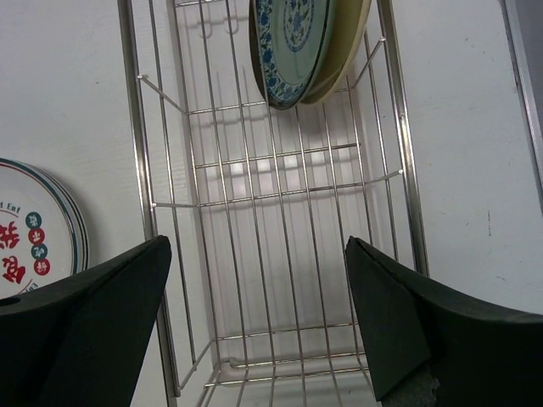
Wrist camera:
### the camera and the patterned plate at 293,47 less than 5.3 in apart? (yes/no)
no

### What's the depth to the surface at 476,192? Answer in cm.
Somewhere near 34.2 cm.

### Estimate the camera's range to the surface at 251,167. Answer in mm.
347 mm, roughly.

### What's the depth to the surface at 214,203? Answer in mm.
Somewhere near 349 mm.

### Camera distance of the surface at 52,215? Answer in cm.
The camera is 34.0 cm from the surface at 52,215.

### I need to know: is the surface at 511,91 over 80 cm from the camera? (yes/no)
no

